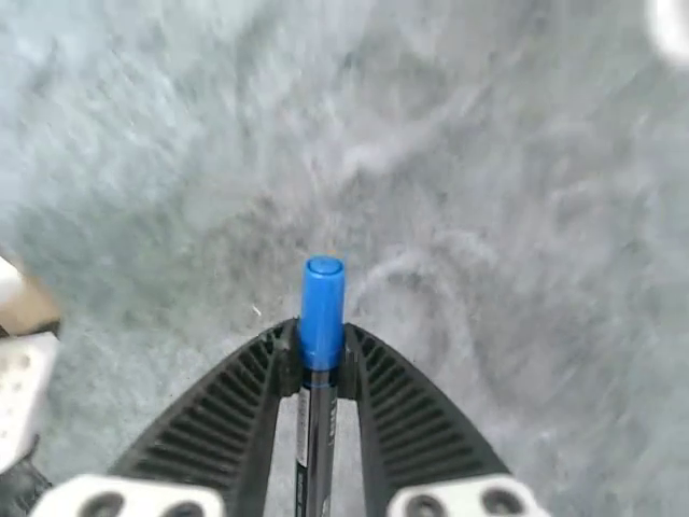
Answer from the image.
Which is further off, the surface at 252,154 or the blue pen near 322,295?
surface at 252,154
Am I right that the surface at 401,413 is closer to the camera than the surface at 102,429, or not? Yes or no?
yes
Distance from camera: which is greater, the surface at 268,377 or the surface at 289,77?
surface at 289,77
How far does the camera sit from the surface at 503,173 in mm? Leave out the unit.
192
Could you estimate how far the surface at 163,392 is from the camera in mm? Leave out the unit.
204
